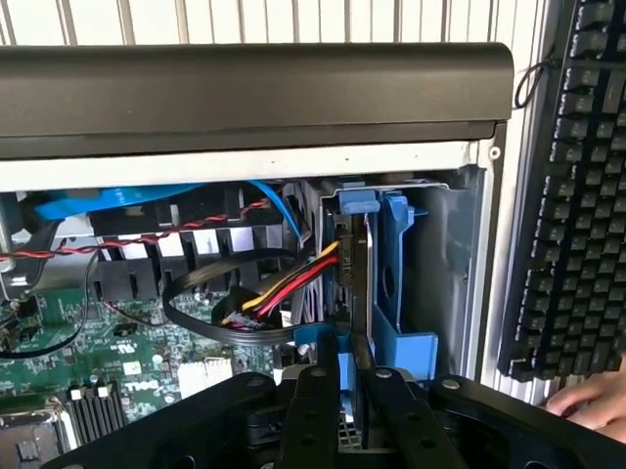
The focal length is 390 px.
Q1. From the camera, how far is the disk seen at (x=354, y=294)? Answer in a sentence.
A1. The disk seen at (x=354, y=294) sits 186 mm from the camera.

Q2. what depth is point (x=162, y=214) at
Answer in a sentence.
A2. Point (x=162, y=214) sits 204 mm from the camera.

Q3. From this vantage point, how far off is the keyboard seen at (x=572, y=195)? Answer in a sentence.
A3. The distance between the lens and the keyboard seen at (x=572, y=195) is 325 mm.

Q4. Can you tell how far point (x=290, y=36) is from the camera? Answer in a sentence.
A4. From the lens, point (x=290, y=36) is about 295 mm away.

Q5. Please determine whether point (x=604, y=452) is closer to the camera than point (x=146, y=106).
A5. Yes

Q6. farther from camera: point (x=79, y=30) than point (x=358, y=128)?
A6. Yes

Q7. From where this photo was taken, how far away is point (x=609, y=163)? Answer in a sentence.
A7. From the viewpoint of this photo, point (x=609, y=163) is 318 mm away.

